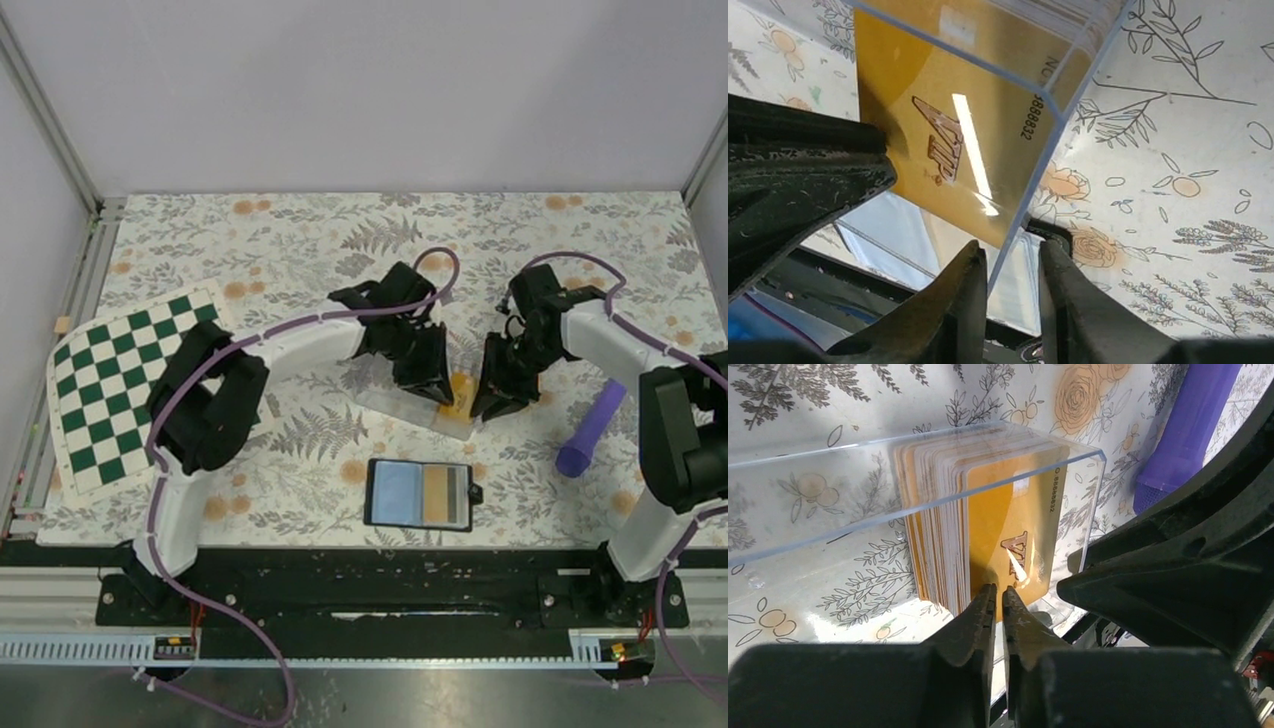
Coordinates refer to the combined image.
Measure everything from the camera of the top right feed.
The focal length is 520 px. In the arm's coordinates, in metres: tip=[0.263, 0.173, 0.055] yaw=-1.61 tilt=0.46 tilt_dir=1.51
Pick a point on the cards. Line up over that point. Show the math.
Cards: pixel (946, 97)
Going straight down, the gripper lands at: (1078, 134)
Gap right in the image ≈ -0.019 m
Gap up in the image ≈ 0.045 m
Image right, in the arm's axes = (cos(yaw), sin(yaw)) = (cos(-1.61), sin(-1.61)) = (-0.039, -0.999)
Image up, in the arm's axes = (-sin(yaw), cos(yaw)) = (0.999, -0.039)
Move = gap right * image right + gap up * image up = -0.019 * (-0.039, -0.999) + 0.045 * (0.999, -0.039) = (0.046, 0.017) m
New position = tip + move = (0.263, 0.173) + (0.046, 0.017) = (0.309, 0.190) m
Length of the move = sqrt(0.046^2 + 0.017^2) = 0.049 m
Lined up already (within 0.02 m)? 0.049 >= 0.02, so no
